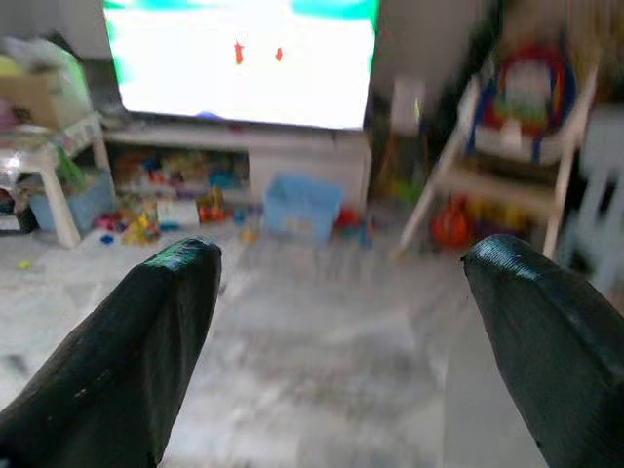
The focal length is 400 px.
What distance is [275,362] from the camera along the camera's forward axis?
109.9cm

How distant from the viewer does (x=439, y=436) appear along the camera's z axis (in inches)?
37.23

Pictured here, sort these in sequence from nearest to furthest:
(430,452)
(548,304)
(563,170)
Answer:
(548,304), (430,452), (563,170)

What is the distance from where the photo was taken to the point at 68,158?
143.5cm

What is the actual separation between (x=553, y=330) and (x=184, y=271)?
69mm

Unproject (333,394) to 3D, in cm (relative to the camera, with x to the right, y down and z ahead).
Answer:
(5.8, 42.9, 102.6)

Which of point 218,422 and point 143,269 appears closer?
point 143,269

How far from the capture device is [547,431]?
0.242 feet

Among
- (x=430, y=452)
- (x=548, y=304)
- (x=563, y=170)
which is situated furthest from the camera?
(x=563, y=170)

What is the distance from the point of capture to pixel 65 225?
4.821 feet

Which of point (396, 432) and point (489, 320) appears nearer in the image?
point (489, 320)

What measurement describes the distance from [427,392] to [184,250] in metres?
1.096

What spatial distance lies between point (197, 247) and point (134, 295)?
0.081ft

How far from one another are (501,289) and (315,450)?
0.959 m

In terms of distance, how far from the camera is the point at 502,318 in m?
0.086

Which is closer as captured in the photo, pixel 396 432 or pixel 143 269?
pixel 143 269

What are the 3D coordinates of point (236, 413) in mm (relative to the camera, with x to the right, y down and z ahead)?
(-184, 453, 969)

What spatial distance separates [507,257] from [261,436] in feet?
3.219

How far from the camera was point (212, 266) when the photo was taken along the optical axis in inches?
3.75

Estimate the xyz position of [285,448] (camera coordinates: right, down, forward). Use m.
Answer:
(-0.060, 0.504, 0.905)

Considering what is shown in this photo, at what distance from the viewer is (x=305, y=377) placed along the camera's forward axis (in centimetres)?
106.1

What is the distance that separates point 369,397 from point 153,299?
105.8 centimetres

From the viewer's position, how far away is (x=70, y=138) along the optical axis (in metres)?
1.456
